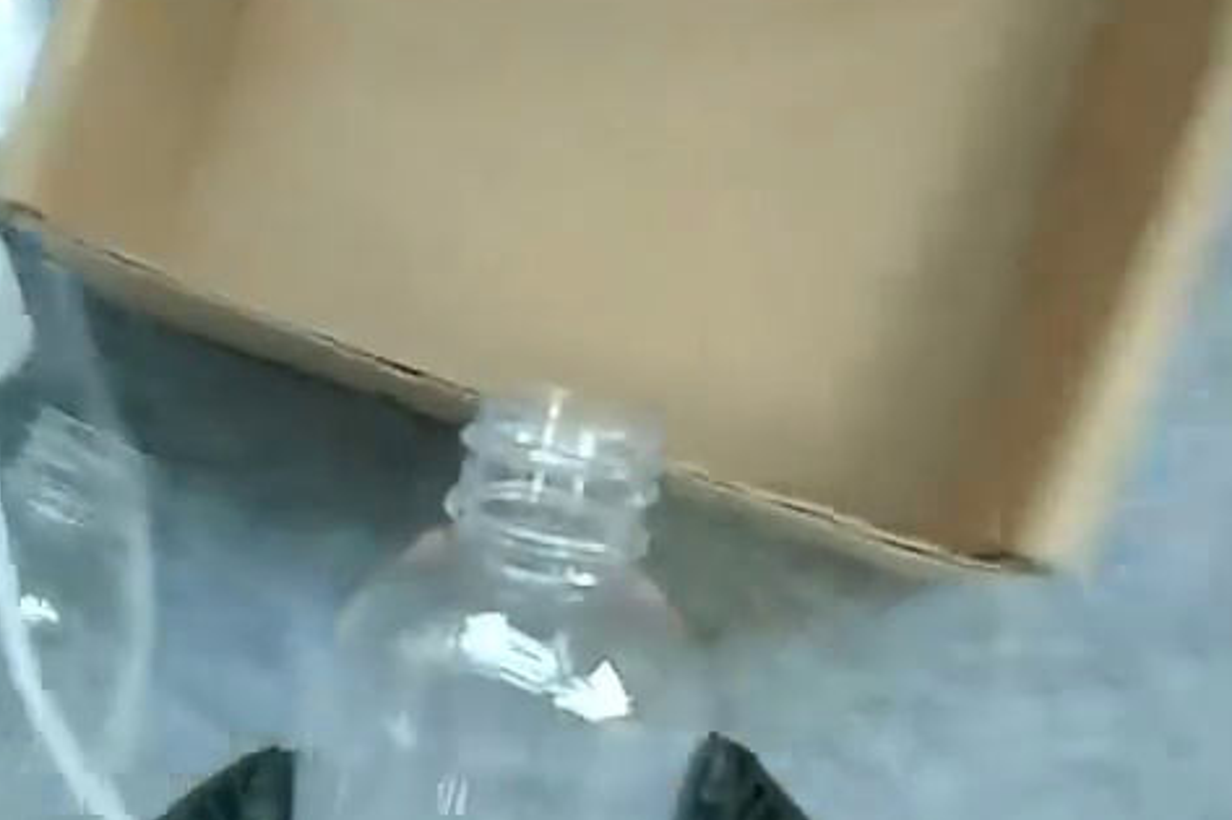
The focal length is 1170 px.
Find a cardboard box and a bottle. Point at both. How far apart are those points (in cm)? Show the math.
Cardboard box: pixel (866, 232), depth ≈ 19.3 cm
Bottle: pixel (506, 719), depth ≈ 12.2 cm
Difference in the image plane ≈ 9.3 cm
Depth difference = 19.3 - 12.2 = 7.1 cm
Straight-line distance = √(difference in the image plane² + depth difference²) = √(9.3² + 7.1²) = 11.7 cm
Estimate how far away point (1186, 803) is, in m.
0.189
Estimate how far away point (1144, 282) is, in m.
0.151
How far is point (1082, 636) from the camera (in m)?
0.191
